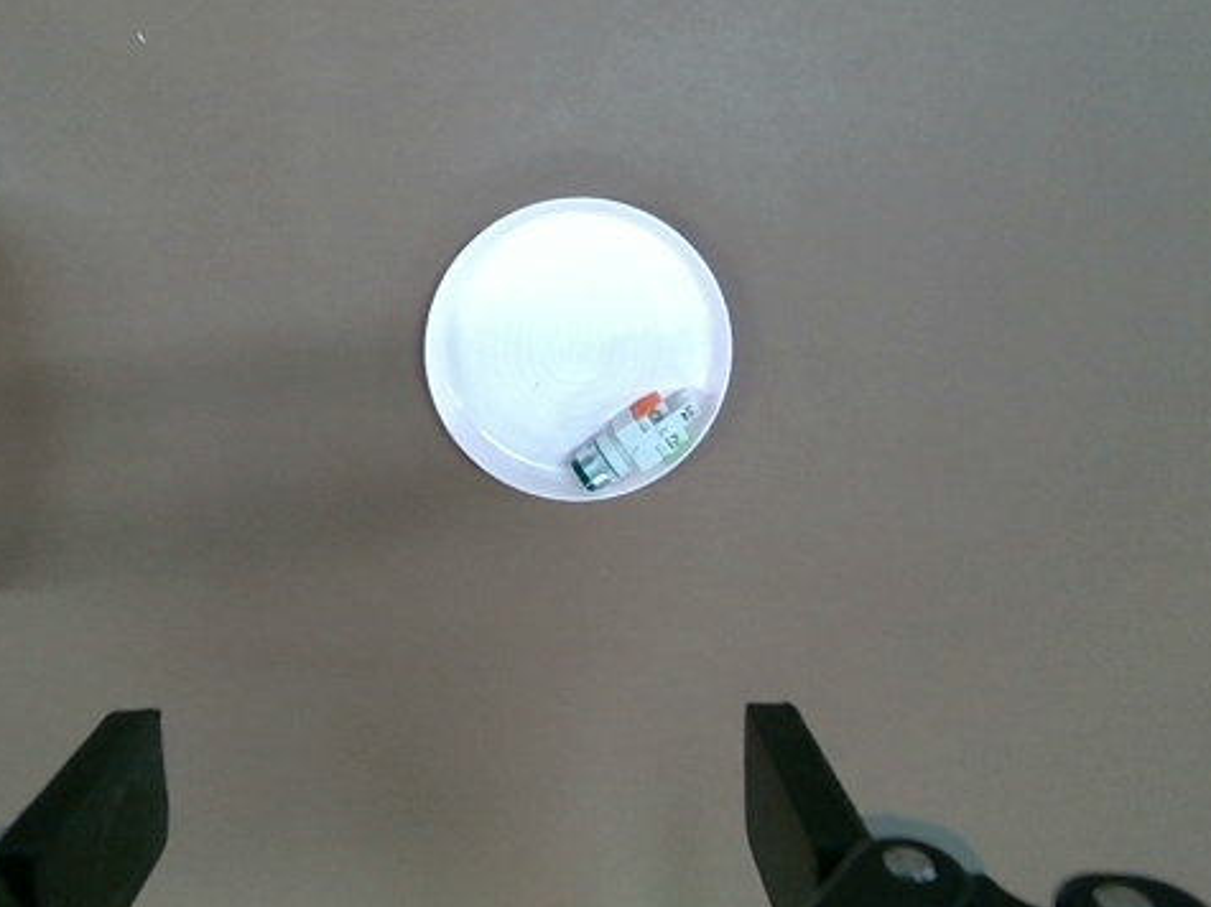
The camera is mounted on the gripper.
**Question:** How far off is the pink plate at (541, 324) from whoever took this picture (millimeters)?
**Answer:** about 606 mm

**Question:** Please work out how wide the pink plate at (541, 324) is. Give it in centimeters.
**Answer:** about 18.6 cm

